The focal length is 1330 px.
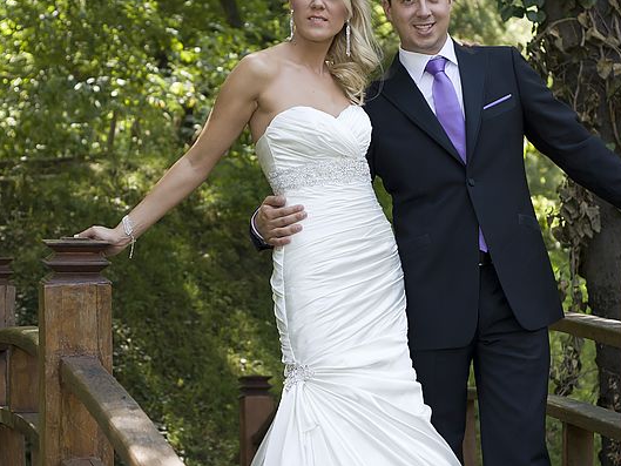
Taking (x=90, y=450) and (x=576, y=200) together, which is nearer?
(x=90, y=450)

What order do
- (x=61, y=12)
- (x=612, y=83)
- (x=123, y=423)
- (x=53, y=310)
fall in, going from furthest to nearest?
(x=61, y=12) > (x=612, y=83) > (x=53, y=310) > (x=123, y=423)

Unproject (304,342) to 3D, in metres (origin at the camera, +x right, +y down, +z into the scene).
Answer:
(-0.02, 0.30, 3.62)

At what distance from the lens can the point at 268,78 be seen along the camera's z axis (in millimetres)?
3769

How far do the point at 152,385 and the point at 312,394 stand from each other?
294 inches

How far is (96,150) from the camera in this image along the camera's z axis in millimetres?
13774

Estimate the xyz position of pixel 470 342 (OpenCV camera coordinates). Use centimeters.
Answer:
(44, 30, 370)

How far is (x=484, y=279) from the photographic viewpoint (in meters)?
3.71

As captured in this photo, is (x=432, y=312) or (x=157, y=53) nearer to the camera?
(x=432, y=312)

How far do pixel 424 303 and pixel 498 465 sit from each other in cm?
50

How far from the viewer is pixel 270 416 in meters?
6.03

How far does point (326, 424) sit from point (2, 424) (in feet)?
6.92

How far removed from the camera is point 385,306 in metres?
3.65

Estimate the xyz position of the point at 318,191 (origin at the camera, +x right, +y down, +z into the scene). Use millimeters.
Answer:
(23, -114, 3713)

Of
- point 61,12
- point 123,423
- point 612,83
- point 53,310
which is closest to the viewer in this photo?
point 123,423

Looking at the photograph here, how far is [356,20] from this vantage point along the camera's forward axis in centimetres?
382

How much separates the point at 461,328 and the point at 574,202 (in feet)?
7.21

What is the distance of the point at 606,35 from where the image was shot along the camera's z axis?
5.58 meters

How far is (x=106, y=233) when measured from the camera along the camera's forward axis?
356 centimetres

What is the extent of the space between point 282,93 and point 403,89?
1.12 ft

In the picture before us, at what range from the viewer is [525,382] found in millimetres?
3704

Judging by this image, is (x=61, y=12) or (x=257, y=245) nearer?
(x=257, y=245)

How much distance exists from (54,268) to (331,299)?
75 cm
